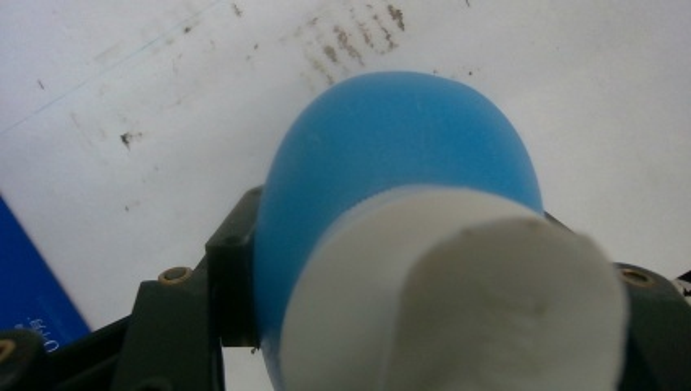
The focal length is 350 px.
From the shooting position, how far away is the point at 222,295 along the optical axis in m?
0.080

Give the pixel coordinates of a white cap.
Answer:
[457, 300]

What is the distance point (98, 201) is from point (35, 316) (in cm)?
7.6

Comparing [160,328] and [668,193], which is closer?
[160,328]

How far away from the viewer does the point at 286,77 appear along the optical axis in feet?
0.695

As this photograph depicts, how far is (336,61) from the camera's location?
0.695ft

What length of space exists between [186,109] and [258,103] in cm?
4.3

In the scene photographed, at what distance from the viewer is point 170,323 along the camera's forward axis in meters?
0.063

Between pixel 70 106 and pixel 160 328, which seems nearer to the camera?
pixel 160 328

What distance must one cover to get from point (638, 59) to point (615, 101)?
2.8cm

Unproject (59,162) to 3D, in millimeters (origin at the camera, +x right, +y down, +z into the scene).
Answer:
(-174, -20, 214)

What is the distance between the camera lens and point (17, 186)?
21.4cm

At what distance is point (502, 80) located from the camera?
216 millimetres

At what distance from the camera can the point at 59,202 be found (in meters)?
0.216

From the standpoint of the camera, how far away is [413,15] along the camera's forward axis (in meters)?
0.210

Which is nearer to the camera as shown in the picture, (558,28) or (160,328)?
(160,328)

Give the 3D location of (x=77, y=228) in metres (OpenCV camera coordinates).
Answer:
(-0.166, 0.021, 0.218)

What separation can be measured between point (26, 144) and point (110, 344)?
0.695 feet
